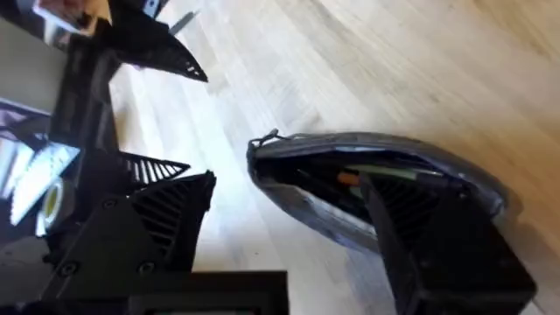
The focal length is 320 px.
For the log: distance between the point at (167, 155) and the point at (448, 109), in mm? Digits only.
464
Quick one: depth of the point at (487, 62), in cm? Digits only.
29.1
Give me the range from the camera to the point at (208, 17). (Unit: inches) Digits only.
24.3
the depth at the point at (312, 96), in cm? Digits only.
40.4
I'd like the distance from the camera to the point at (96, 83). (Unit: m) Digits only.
0.306
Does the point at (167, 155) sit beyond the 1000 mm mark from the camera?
no
